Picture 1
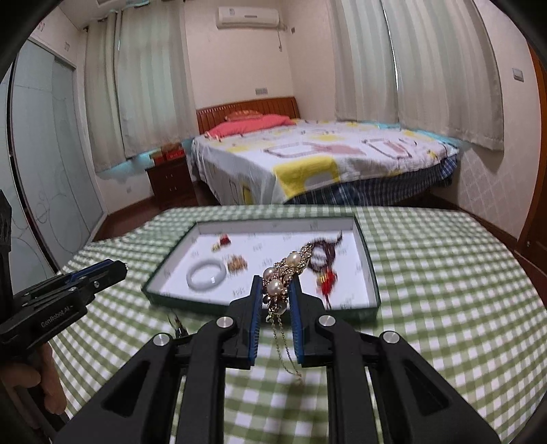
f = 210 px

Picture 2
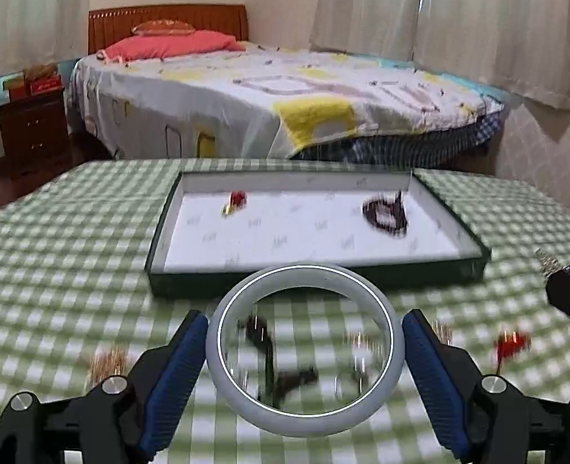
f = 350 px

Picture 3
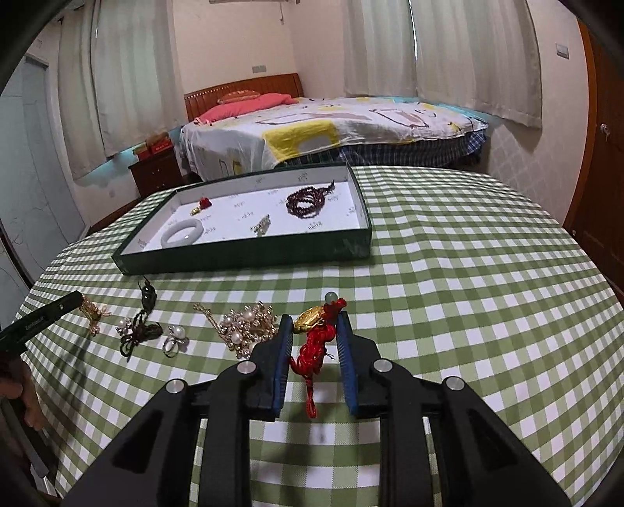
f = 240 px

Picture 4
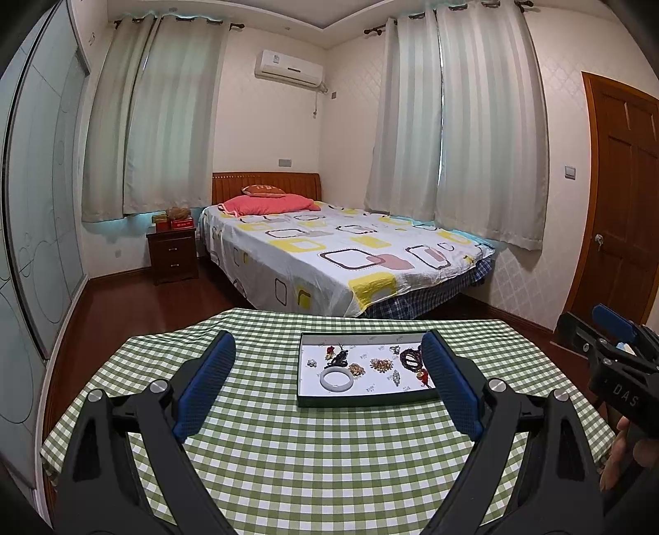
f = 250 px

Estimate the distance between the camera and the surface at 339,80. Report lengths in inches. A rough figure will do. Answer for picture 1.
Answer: 66 inches.
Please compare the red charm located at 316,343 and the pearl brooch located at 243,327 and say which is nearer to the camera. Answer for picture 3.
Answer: The red charm.
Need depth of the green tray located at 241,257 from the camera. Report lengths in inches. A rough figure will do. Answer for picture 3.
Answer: 9 inches.
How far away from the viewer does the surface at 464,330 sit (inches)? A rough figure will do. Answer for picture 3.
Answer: 6 inches.
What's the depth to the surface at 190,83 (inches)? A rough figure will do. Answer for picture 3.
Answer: 67 inches.
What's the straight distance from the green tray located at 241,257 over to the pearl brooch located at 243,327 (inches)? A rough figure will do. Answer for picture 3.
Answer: 3 inches.
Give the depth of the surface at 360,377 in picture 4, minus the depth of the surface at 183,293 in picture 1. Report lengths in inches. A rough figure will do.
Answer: 8 inches.
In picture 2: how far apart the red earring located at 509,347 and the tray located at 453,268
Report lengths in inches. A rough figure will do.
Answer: 4 inches.
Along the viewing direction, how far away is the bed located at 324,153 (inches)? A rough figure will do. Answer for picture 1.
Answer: 26 inches.
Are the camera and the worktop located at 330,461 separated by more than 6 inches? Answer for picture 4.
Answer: Yes.
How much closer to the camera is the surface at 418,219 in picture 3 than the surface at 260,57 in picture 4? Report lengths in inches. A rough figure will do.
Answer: 70 inches.
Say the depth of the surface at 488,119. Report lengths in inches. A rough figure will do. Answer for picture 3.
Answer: 40 inches.
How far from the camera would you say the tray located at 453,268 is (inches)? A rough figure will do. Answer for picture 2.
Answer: 12 inches.
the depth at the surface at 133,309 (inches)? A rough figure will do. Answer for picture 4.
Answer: 59 inches.
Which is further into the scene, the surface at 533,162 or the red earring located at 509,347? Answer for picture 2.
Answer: The surface at 533,162.
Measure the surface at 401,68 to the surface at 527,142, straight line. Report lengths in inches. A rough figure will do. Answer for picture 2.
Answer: 32 inches.
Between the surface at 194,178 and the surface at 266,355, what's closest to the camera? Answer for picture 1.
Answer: The surface at 266,355.
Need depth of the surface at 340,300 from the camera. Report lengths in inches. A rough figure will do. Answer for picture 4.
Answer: 32 inches.
